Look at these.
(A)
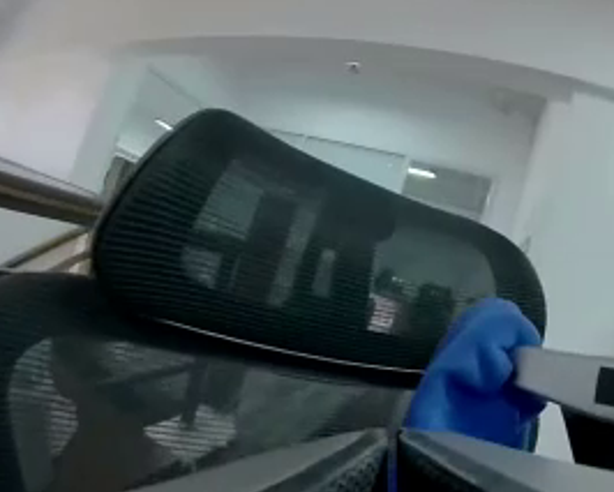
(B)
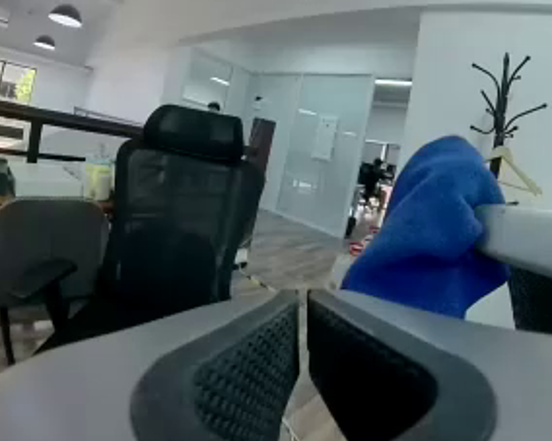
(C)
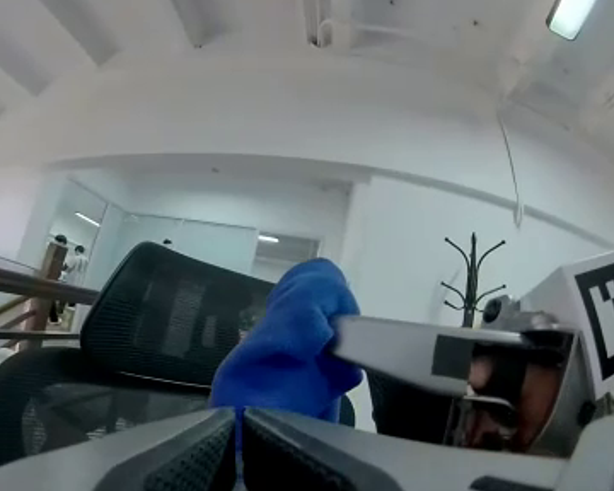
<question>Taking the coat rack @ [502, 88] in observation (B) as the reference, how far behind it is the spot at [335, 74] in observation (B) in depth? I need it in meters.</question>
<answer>How much farther the spot at [335, 74] in observation (B) is than the coat rack @ [502, 88] in observation (B) from the camera: 2.911 meters.</answer>
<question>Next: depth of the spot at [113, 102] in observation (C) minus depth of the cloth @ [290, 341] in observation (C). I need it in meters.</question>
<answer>The spot at [113, 102] in observation (C) sits deeper in the scene than the cloth @ [290, 341] in observation (C), by 1.955 meters.</answer>
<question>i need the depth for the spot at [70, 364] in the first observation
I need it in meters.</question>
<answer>The camera's distance to the spot at [70, 364] in the first observation comes out to 0.202 meters.</answer>
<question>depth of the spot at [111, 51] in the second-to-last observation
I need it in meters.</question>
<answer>In camera coordinates, the spot at [111, 51] in the second-to-last observation has a depth of 4.560 meters.</answer>
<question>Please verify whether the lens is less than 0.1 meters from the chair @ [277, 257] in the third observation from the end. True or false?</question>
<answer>False</answer>
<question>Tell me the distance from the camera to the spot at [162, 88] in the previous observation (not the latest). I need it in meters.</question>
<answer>The distance between the lens and the spot at [162, 88] in the previous observation (not the latest) is 3.798 meters.</answer>
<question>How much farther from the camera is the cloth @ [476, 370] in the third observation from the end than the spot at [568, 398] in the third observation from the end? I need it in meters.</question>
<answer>Subtracting the depth of the spot at [568, 398] in the third observation from the end from that of the cloth @ [476, 370] in the third observation from the end gives 0.035 meters.</answer>
